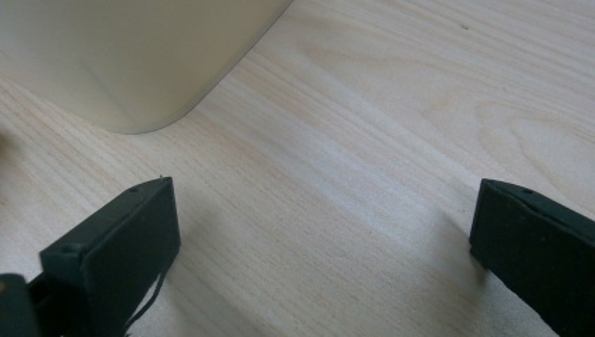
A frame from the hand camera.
> How much further from the camera does the spot at pixel (178,184) appear to be than the spot at pixel (121,264)?
4.4 centimeters
> For the spot at pixel (128,69) and the spot at pixel (413,149), whose distance to the camera is larger?
the spot at pixel (413,149)
> Where along the depth axis is the spot at pixel (413,42), counting from the camera?
13.7 centimeters
> How far is the spot at pixel (199,200) from me, looking through this camera?
10.2 centimeters
